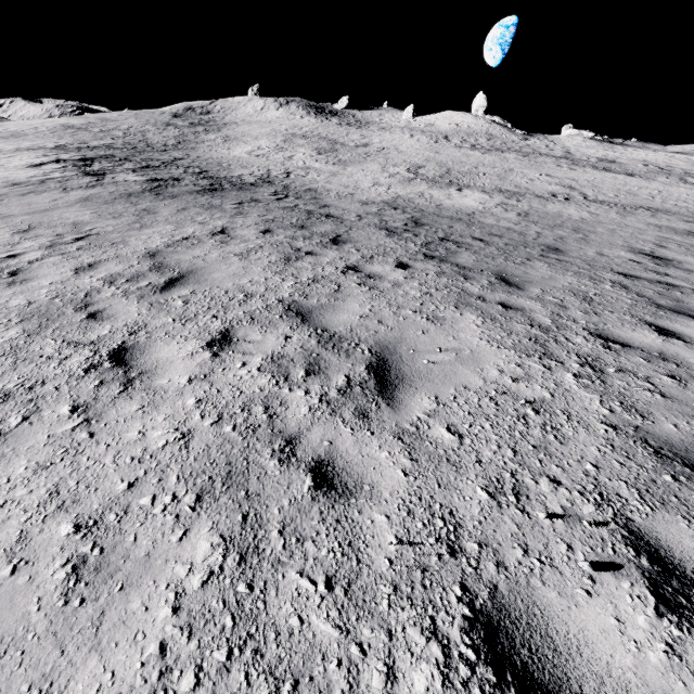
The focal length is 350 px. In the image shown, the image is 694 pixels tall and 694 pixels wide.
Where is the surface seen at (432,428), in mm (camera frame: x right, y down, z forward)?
(706, 679, 2877)

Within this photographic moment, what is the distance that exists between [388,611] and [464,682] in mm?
406

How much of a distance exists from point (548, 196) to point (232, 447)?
22538 millimetres

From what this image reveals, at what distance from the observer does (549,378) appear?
3520mm

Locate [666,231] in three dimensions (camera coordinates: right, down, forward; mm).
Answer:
(11806, -4269, 12828)

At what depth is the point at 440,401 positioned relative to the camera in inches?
125

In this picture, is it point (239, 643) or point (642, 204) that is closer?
point (239, 643)

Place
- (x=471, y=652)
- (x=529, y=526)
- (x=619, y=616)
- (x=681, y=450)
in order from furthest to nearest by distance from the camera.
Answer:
1. (x=681, y=450)
2. (x=529, y=526)
3. (x=619, y=616)
4. (x=471, y=652)

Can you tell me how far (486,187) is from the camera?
70.9 feet

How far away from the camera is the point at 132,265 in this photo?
21.0 ft

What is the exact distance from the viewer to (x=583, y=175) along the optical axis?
24984 millimetres

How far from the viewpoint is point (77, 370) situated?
3.54 m

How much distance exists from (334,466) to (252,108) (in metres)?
78.3

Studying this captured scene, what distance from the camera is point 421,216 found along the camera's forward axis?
1296 cm

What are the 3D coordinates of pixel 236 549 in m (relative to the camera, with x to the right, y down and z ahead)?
(-0.64, 1.17, 2.00)

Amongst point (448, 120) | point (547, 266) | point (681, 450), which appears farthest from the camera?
point (448, 120)

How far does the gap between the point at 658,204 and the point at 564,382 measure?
21779 mm

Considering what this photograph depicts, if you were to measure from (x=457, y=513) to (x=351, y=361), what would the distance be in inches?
74.1

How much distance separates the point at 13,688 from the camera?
1.48 m

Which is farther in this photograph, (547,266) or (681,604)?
(547,266)

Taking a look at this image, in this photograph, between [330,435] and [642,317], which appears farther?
[642,317]

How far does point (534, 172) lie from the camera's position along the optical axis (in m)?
25.5

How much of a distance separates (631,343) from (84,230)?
37.0 feet
